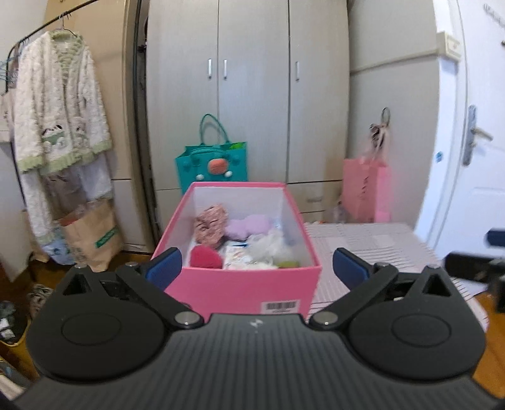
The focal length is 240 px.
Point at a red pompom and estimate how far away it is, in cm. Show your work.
Location: (205, 257)
Edges: (190, 255), (221, 258)
Apparent span = √((221 − 190)² + (258 − 255)²) = 31 px
Actual span ≈ 5.4 cm
Depth = focal length × actual span ÷ apparent span = 240 × 5.4 ÷ 31 = 41.8 cm
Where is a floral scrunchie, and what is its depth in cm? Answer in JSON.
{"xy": [210, 225], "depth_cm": 44.7}
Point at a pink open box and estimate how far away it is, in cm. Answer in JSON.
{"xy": [243, 290], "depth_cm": 26.1}
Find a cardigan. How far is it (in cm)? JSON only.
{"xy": [60, 110], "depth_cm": 70.3}
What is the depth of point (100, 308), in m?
0.054
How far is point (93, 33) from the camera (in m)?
0.853
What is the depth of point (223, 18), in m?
0.894
